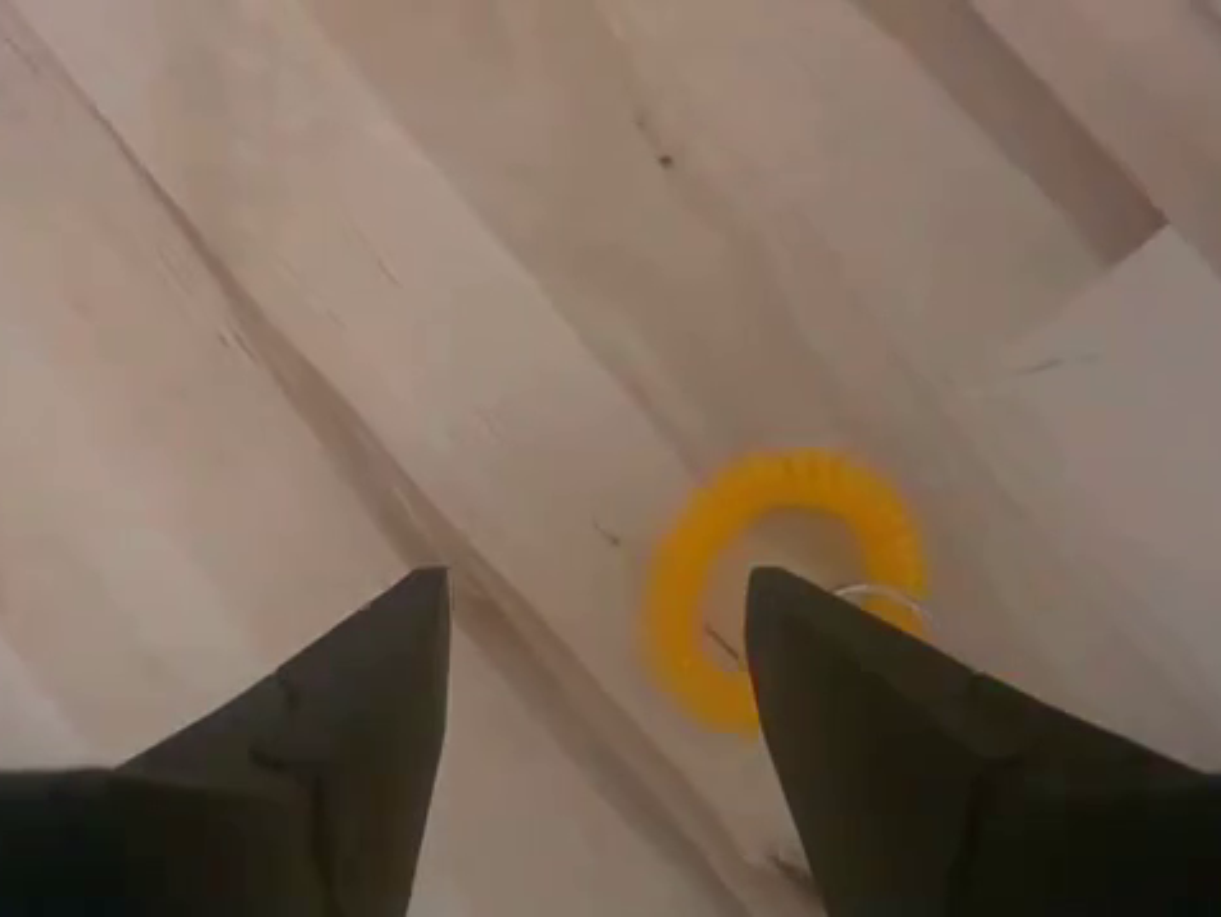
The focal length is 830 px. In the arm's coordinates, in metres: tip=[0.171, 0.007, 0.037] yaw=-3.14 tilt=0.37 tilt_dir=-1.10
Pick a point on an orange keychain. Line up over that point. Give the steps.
Orange keychain: pixel (680, 583)
Where the gripper would land: (631, 544)
Error right in the image ≈ 0.010 m
Error up in the image ≈ -0.008 m
Image right, in the arm's axes = (cos(yaw), sin(yaw)) = (cos(-3.14), sin(-3.14)) = (-1.000, -0.002)
Image up, in the arm's axes = (-sin(yaw), cos(yaw)) = (0.002, -1.000)
Move = error right · image right + error up · image up = 0.010 · (-1.000, -0.002) + (-0.008) · (0.002, -1.000) = (-0.010, 0.008) m
New position = tip + move = (0.171, 0.007) + (-0.010, 0.008) = (0.161, 0.015) m
Length of the move = √((-0.010)² + 0.008²) = 0.013 m
Already lined up (within 0.02 m)? 0.013 < 0.02, so yes
